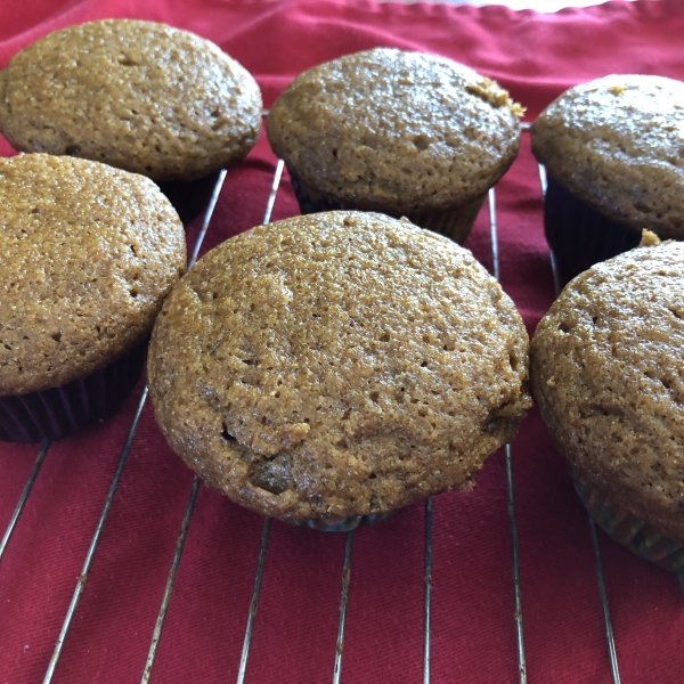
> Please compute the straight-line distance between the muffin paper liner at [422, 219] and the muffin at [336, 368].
7.9cm
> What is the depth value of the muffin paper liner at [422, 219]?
28.1cm
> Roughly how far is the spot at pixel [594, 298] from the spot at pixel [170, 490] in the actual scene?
11.3cm
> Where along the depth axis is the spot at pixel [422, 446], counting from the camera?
21.5cm
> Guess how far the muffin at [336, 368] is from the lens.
21.7cm
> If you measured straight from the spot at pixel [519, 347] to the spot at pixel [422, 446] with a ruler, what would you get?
3.4cm
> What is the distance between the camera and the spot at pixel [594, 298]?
22.7cm
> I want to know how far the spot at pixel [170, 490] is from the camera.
25.3cm
